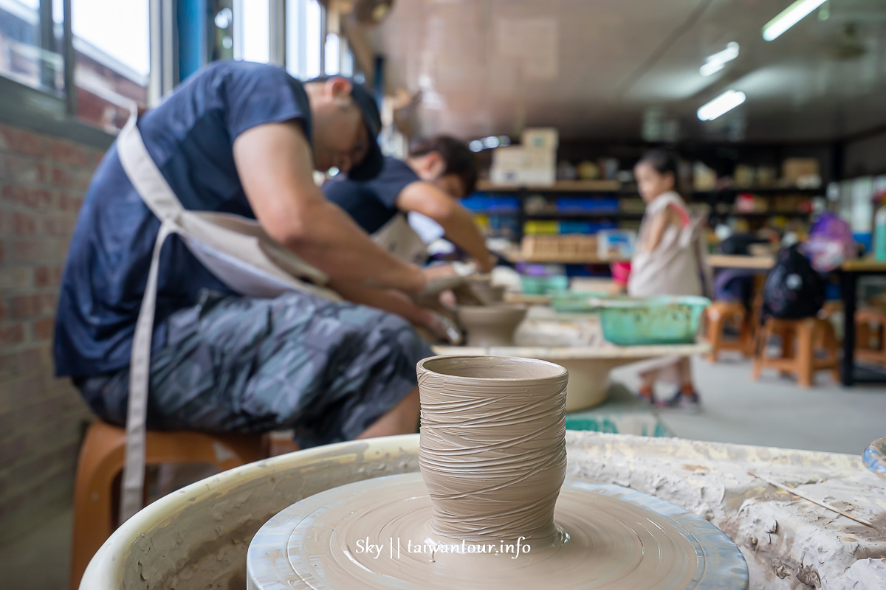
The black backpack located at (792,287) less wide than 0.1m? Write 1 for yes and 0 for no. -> 0
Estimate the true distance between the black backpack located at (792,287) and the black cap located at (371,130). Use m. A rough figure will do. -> About 2.7m.
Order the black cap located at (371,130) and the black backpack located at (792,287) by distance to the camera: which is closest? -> the black cap
